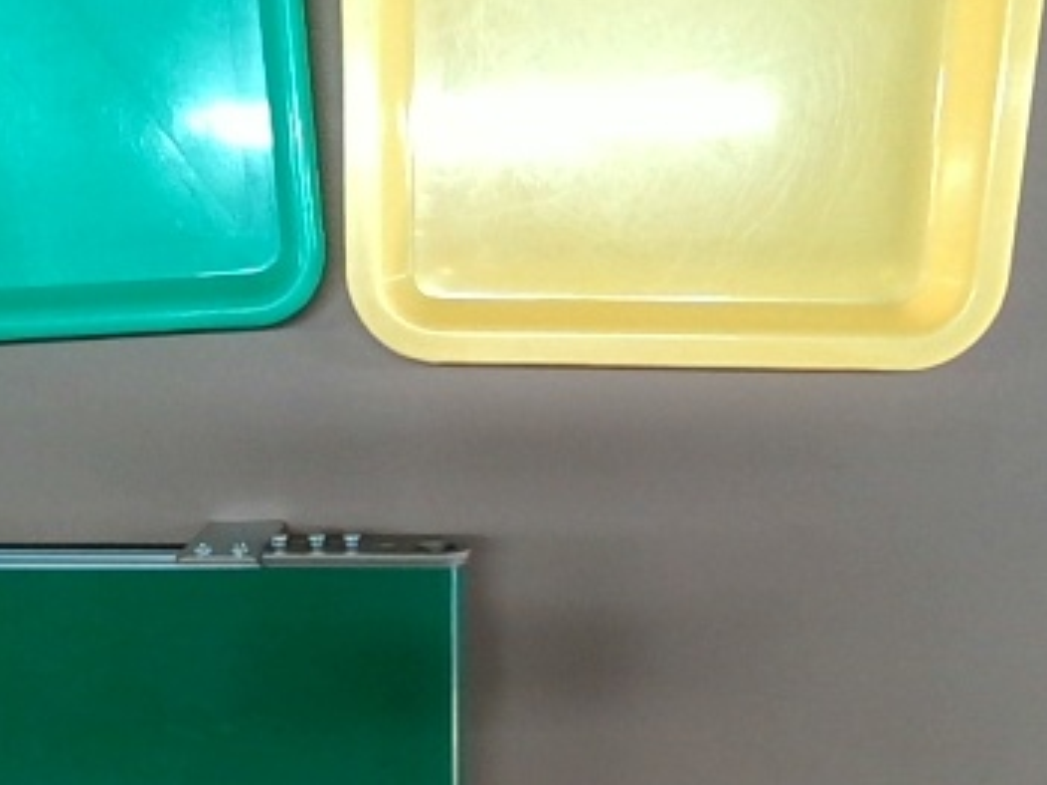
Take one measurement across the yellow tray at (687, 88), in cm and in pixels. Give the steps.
True span ≈ 26.4 cm
Edge pixels: (347, 101), (1027, 101)
Apparent span = 1027 − 347 = 680 px
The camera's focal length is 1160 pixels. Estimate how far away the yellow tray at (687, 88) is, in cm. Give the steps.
Depth = focal length × true span ÷ apparent span = 1160 × 26.4 ÷ 680 = 45.0 cm
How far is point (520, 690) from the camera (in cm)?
53.8
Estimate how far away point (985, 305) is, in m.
0.463
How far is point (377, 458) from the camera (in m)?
0.513
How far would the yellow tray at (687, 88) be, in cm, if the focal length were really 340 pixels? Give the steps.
Depth = focal length × true span ÷ apparent span = 340 × 26.4 ÷ 680 = 13.2 cm
